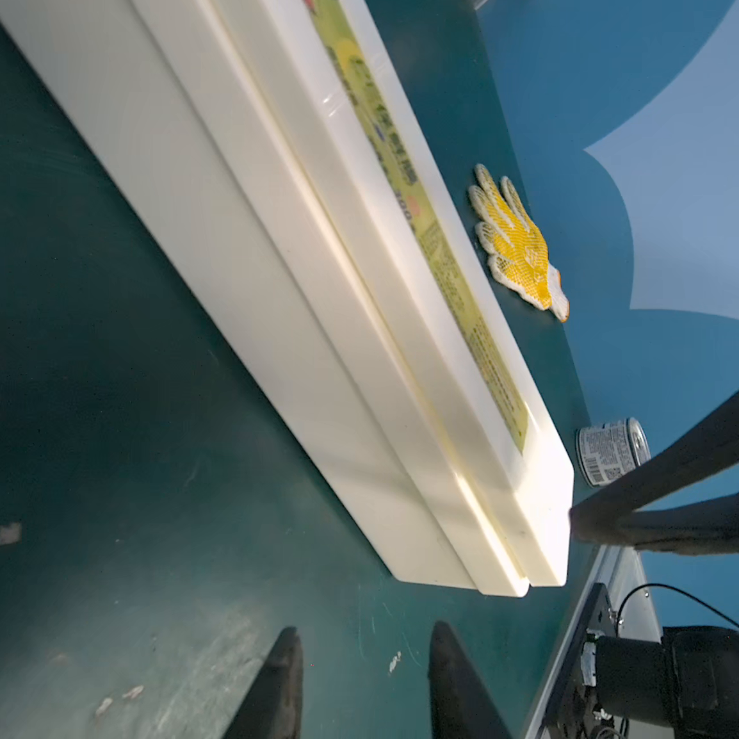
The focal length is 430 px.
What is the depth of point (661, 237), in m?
0.548
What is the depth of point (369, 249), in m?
0.135
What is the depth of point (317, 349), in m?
0.166
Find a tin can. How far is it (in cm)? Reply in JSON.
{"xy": [612, 446], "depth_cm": 49.2}
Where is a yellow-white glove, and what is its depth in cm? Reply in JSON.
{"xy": [510, 235], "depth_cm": 46.5}
